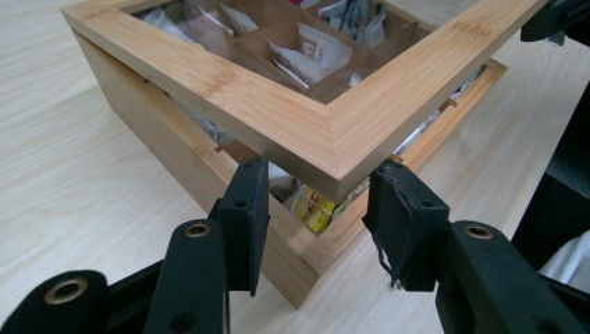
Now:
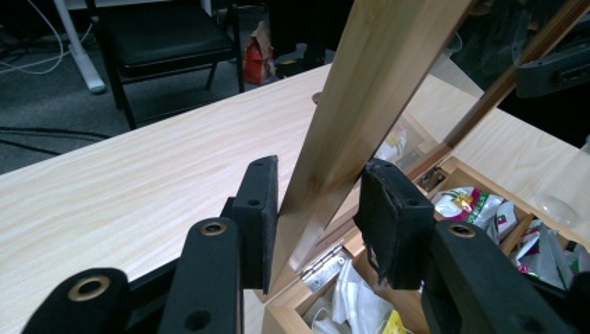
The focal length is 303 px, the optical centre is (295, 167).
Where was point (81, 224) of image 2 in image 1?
out of view
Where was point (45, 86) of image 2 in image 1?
out of view
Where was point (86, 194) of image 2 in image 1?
out of view
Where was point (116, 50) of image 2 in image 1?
out of view
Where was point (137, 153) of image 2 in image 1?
out of view
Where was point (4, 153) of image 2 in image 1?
out of view
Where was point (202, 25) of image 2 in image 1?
out of view
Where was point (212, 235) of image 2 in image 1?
on the gripper
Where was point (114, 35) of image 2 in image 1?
out of view
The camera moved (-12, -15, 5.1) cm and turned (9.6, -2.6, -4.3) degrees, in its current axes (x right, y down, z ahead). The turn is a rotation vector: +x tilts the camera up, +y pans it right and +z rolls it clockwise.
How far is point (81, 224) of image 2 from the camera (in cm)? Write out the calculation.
Match in image 1: out of view, so can't triangulate
Estimated depth ≈ 27.5 cm
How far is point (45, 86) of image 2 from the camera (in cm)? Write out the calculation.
Match in image 1: out of view, so can't triangulate
Estimated depth ≈ 141.0 cm
